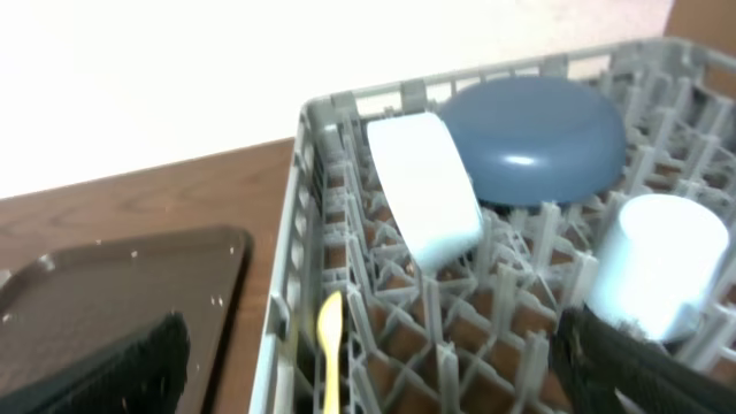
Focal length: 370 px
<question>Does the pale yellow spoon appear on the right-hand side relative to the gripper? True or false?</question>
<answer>False</answer>
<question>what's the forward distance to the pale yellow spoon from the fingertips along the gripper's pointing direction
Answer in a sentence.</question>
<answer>I'd say 6.7 inches.</answer>
